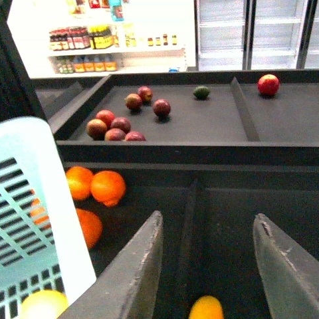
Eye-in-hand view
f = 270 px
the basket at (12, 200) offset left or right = 21 cm to the left.
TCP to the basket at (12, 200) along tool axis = 16 cm.
